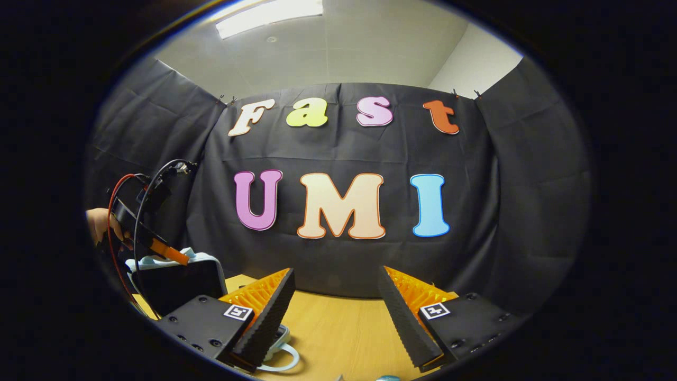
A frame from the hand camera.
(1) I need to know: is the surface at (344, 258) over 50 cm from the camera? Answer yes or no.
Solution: yes
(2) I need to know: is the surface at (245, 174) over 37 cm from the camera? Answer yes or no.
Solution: yes
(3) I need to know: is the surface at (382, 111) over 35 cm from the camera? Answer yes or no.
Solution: yes
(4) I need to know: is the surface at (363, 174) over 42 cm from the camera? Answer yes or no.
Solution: yes
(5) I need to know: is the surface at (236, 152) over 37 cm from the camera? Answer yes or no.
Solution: yes
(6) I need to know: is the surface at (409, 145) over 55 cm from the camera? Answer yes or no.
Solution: yes
